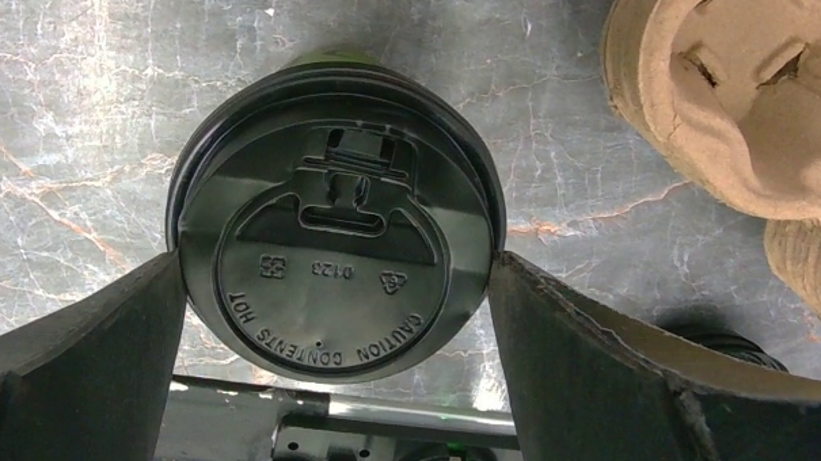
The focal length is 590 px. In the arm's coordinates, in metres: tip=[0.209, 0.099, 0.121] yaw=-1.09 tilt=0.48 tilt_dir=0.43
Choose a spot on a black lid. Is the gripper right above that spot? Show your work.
Black lid: pixel (334, 221)
Going straight down, the gripper lands at: (335, 263)
Error right in the image ≈ 0.000 m
Error up in the image ≈ 0.013 m
Image right, in the arm's axes = (cos(yaw), sin(yaw)) = (cos(-1.09), sin(-1.09)) = (0.462, -0.887)
Image up, in the arm's axes = (-sin(yaw), cos(yaw)) = (0.887, 0.462)
Move = error right · image right + error up · image up = 0.000 · (0.462, -0.887) + 0.013 · (0.887, 0.462) = (0.012, 0.006) m
New position = tip + move = (0.209, 0.099) + (0.012, 0.006) = (0.221, 0.105) m
Length of the move = √(0.012² + 0.006²) = 0.013 m
Lined up (within 0.02 m)? 0.013 < 0.02, so yes
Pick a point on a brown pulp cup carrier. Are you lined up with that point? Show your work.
Brown pulp cup carrier: pixel (761, 31)
Going straight down, the gripper lands at: (335, 263)
Error right in the image ≈ 0.158 m
Error up in the image ≈ 0.045 m
Image right, in the arm's axes = (cos(yaw), sin(yaw)) = (cos(-1.09), sin(-1.09)) = (0.462, -0.887)
Image up, in the arm's axes = (-sin(yaw), cos(yaw)) = (0.887, 0.462)
Move = error right · image right + error up · image up = 0.158 · (0.462, -0.887) + 0.045 · (0.887, 0.462) = (0.113, -0.119) m
New position = tip + move = (0.209, 0.099) + (0.113, -0.119) = (0.322, -0.020) m
Length of the move = √(0.113² + (-0.119)²) = 0.164 m
Lined up (within 0.02 m)? 0.164 ≥ 0.02, so no
